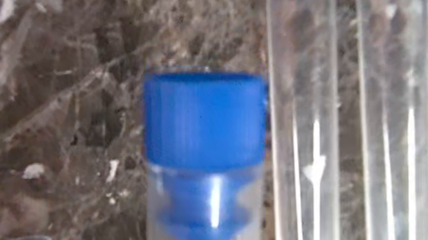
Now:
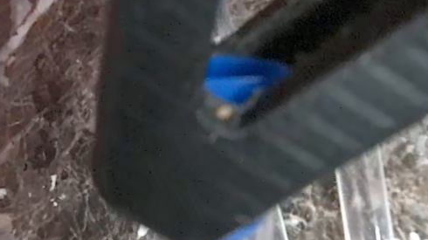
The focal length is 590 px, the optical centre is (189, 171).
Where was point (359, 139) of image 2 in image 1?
moved
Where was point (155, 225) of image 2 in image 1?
moved
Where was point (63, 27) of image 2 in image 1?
out of view
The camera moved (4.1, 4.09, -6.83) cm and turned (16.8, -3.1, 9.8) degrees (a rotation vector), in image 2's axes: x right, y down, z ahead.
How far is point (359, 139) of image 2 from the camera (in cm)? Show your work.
Same point in image 1: it moved, so can't triangulate
Depth by eye ≈ 5.6 cm
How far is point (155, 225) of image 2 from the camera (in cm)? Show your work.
Same point in image 1: it moved, so can't triangulate
Depth by eye ≈ 6.4 cm
